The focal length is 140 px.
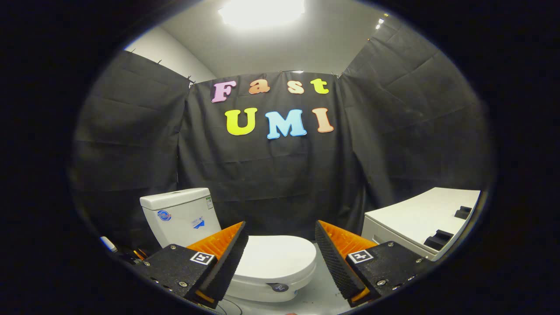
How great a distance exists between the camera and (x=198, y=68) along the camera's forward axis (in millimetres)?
2208

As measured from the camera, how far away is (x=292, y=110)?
1444mm

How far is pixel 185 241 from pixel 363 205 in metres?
1.22

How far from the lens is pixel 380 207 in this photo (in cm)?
83.6

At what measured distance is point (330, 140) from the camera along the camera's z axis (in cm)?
138.0

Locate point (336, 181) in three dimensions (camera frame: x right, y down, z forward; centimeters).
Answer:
(50.5, 19.8, 131.0)

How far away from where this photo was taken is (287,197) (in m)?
1.24

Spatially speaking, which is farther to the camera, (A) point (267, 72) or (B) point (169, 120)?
(A) point (267, 72)

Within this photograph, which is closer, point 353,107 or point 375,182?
point 375,182

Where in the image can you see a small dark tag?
(278, 287)

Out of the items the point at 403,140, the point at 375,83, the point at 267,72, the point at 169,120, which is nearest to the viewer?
the point at 403,140

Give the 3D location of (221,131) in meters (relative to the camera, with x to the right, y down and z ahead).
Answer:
(-0.628, -0.365, 1.300)

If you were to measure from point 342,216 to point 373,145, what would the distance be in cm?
82.3

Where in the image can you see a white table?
(420, 221)

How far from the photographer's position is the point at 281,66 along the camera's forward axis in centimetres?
276.3

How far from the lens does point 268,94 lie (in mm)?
1487

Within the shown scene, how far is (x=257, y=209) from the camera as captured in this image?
1.19m

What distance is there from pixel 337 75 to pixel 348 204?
1.99 metres

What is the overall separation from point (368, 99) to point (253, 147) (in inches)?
47.19
